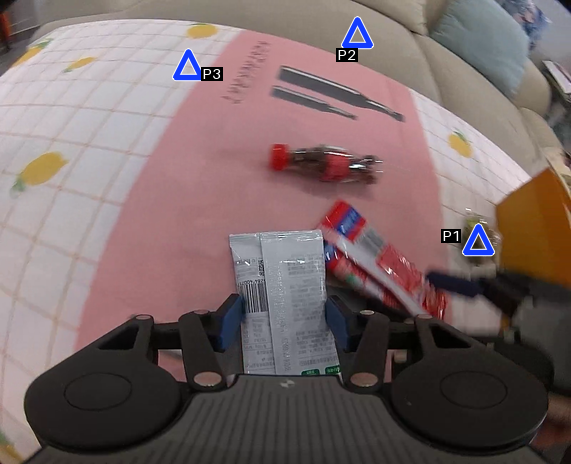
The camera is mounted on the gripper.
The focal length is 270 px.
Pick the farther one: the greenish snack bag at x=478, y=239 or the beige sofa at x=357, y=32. The beige sofa
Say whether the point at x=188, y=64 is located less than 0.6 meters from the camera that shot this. Yes
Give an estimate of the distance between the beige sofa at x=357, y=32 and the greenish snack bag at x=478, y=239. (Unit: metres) 0.482 meters
